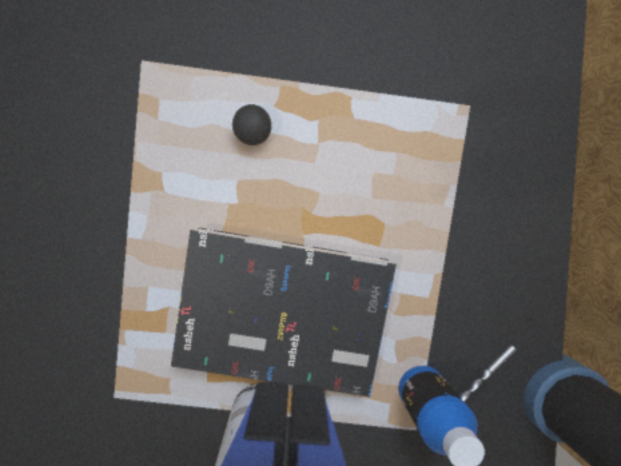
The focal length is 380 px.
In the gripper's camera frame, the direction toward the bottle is down.
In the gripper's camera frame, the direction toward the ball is up.
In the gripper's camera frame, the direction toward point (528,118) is up.
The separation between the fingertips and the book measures 29.1 cm.
